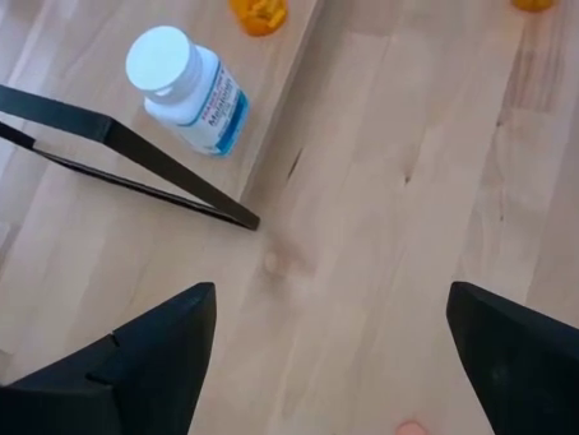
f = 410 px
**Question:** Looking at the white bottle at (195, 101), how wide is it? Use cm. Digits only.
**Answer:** 5.1

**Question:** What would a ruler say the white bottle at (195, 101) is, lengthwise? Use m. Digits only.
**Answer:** 0.085

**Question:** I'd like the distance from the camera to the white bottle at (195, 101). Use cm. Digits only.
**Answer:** 24.1

